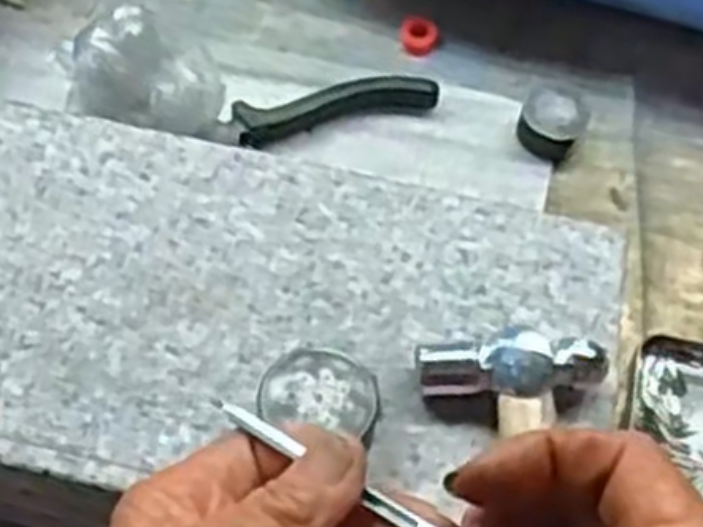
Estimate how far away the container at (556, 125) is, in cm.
52.8
